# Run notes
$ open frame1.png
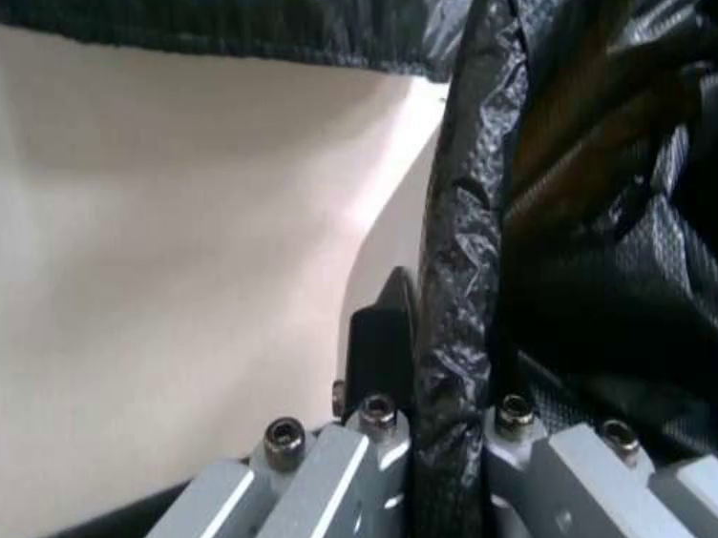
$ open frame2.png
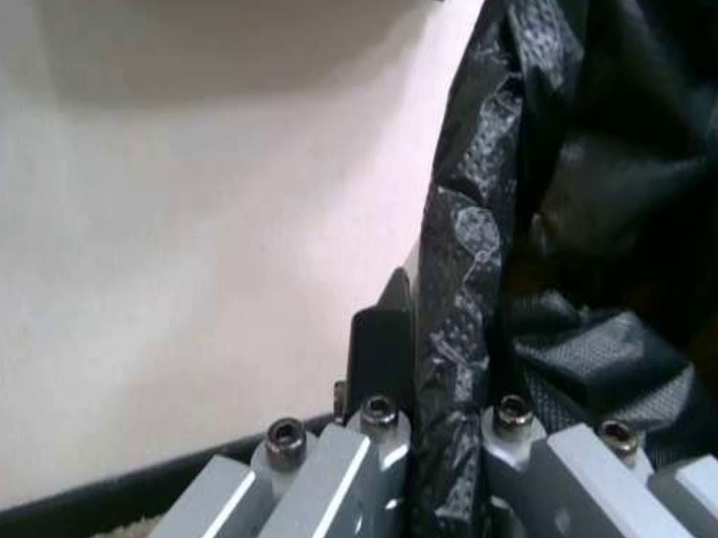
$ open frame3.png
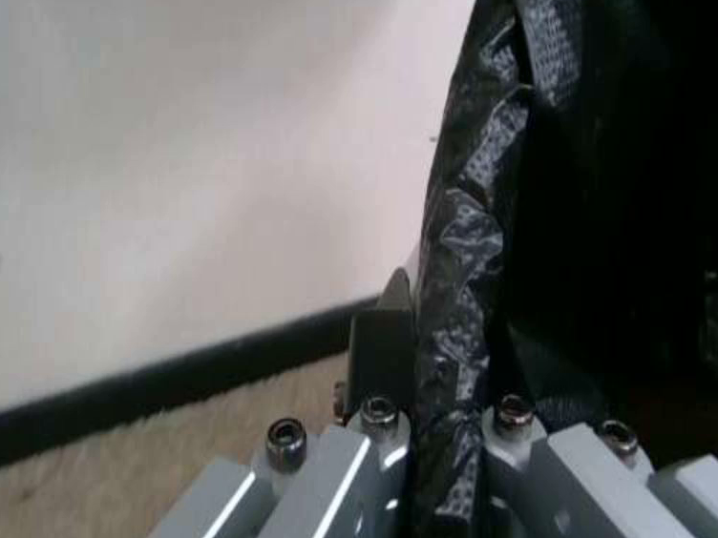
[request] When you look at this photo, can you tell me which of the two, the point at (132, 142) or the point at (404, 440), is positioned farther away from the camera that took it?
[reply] The point at (132, 142) is deeper.
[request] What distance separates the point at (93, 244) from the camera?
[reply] The depth is 38.4 centimetres.
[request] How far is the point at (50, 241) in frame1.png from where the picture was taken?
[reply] About 30.2 centimetres from the camera.
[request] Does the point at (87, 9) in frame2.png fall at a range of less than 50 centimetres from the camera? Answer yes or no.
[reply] Yes
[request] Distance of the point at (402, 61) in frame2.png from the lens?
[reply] That's 41.5 centimetres.
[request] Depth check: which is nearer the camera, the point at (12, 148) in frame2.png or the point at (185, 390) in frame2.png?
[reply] It's the point at (12, 148) in frame2.png.
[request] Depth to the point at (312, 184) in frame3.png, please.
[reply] Close to 44.9 centimetres.
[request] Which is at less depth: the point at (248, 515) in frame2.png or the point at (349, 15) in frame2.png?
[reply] The point at (248, 515) in frame2.png, it seems.
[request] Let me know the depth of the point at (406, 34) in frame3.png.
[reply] Somewhere near 41.0 centimetres.
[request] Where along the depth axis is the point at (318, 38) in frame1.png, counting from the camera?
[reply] Roughly 23.9 centimetres from the viewpoint.
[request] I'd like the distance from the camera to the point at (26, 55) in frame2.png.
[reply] About 30.2 centimetres.
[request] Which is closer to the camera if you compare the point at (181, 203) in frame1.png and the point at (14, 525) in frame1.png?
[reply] Going with the point at (181, 203) in frame1.png.
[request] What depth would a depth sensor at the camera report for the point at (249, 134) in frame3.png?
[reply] Roughly 39.8 centimetres.
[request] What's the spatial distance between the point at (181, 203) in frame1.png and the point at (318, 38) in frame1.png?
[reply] It's about 15.7 centimetres.
